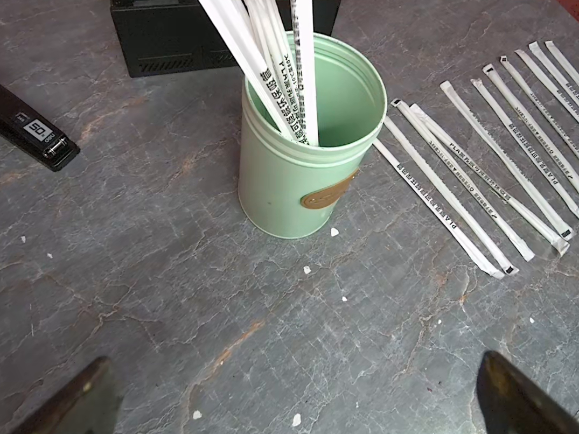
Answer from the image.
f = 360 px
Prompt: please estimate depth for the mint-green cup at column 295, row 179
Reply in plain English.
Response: About 267 mm.

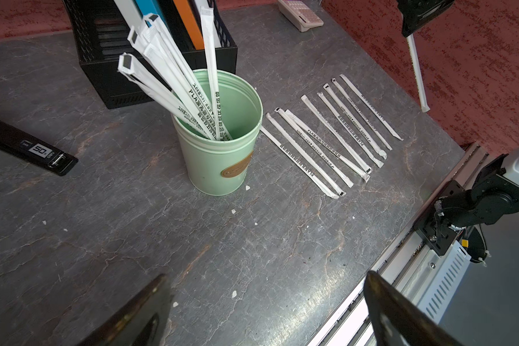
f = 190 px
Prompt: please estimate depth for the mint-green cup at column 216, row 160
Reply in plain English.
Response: About 234 mm.

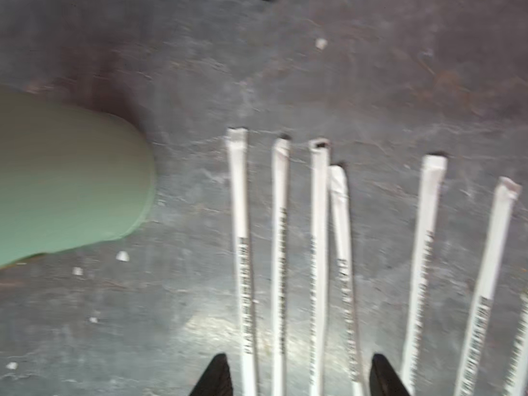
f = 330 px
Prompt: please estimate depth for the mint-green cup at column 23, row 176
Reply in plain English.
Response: About 169 mm.

